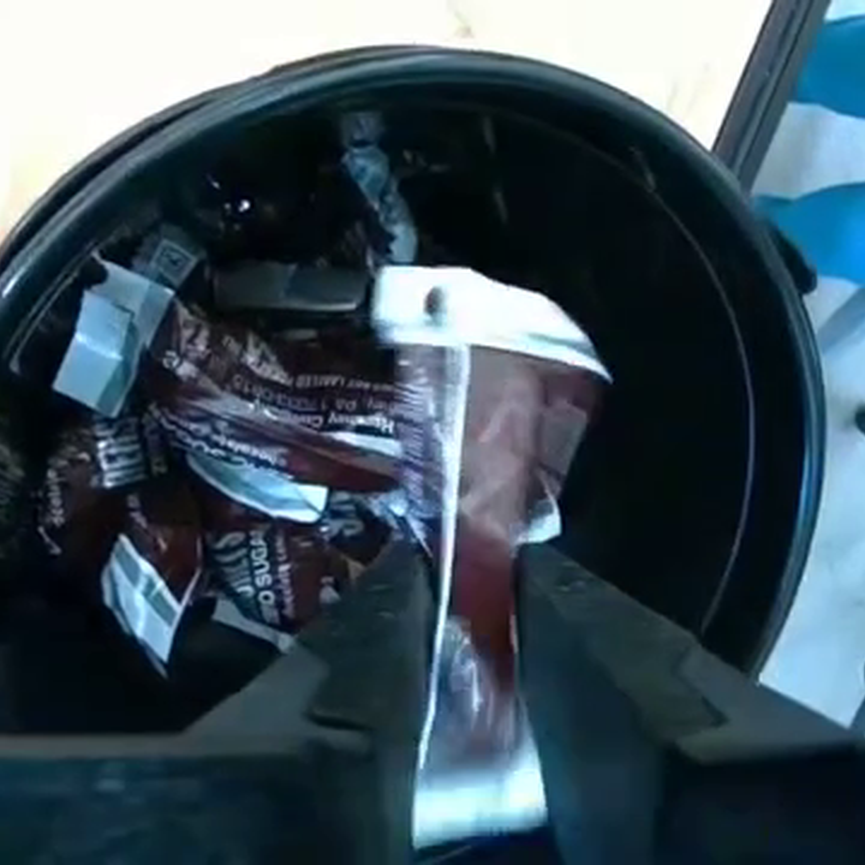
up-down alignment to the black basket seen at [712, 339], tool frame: Up 2.4 centimeters.
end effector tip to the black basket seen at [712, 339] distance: 6.6 centimeters.
